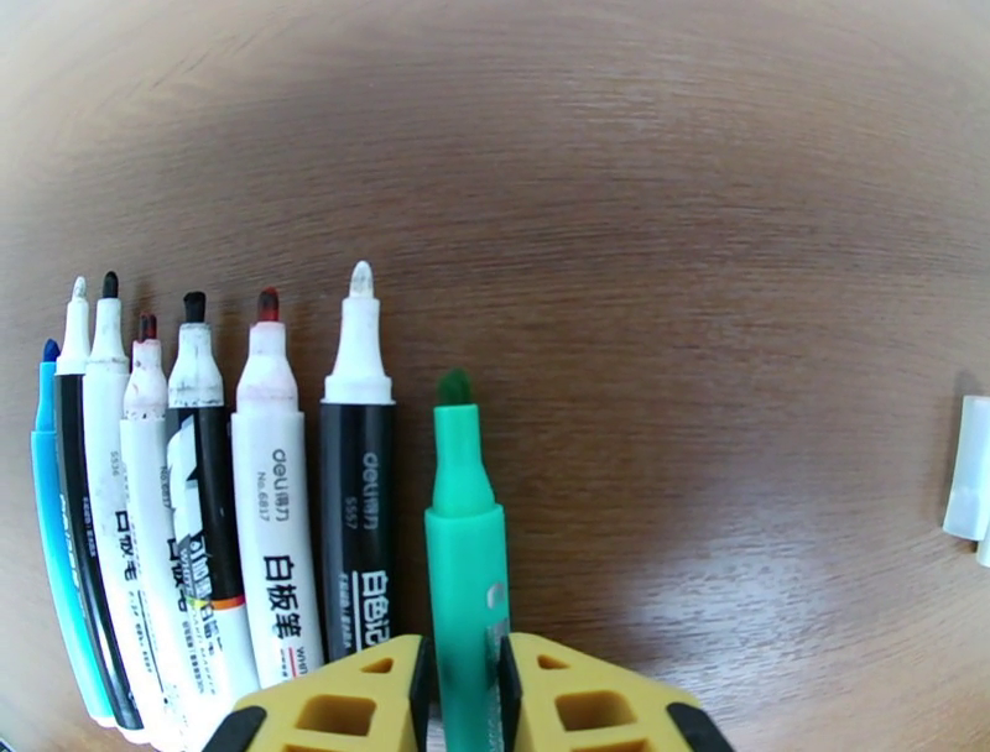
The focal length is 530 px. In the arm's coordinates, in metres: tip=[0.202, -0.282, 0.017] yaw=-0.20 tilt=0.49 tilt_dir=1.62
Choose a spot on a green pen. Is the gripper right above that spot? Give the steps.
Green pen: at (464, 544)
Where the gripper would land: (482, 649)
Gap right in the image ≈ -0.003 m
Gap up in the image ≈ 0.023 m
Image right, in the arm's axes = (cos(yaw), sin(yaw)) = (cos(-0.20), sin(-0.20)) = (0.980, -0.199)
Image up, in the arm's axes = (-sin(yaw), cos(yaw)) = (0.199, 0.980)
Move = gap right × image right + gap up × image up = -0.003 × (0.980, -0.199) + 0.023 × (0.199, 0.980) = (0.002, 0.023) m
New position = tip + move = (0.202, -0.282) + (0.002, 0.023) = (0.204, -0.259) m
Distance to move = √(0.002² + 0.023²) = 0.023 m
Lined up (within 0.02 m)? 0.023 ≥ 0.02, so no
